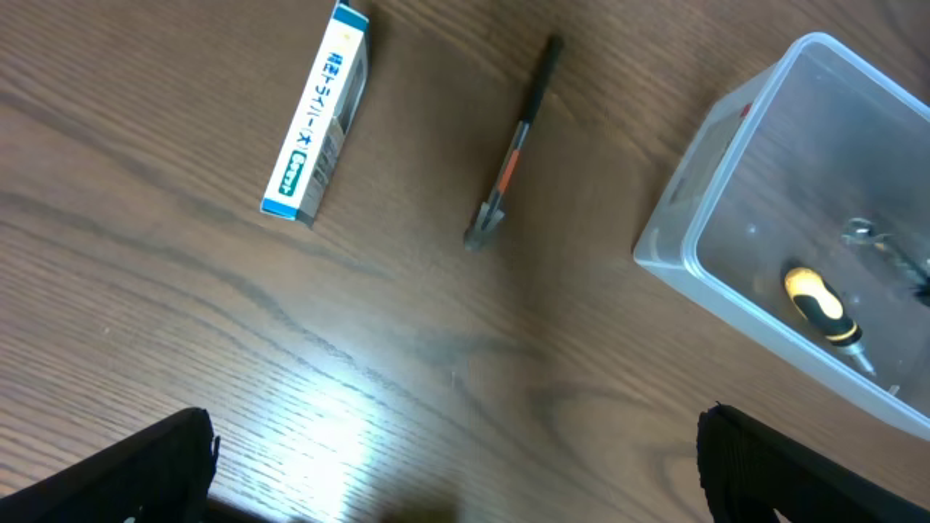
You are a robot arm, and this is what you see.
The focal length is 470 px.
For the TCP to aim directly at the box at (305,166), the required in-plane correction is 9.7 cm left and 0.0 cm up.
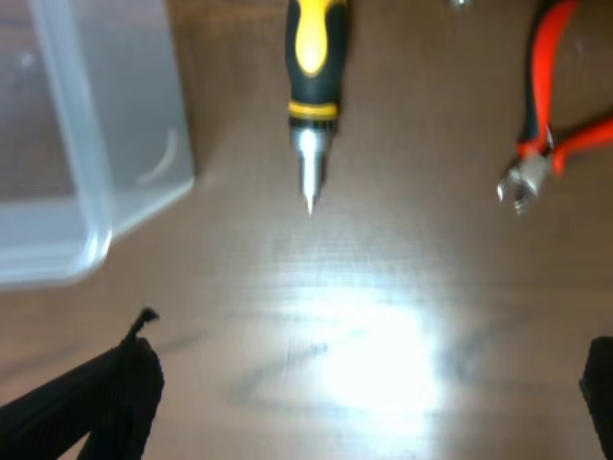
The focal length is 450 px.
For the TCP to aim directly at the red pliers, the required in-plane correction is 8.9 cm right and 0.2 cm up.
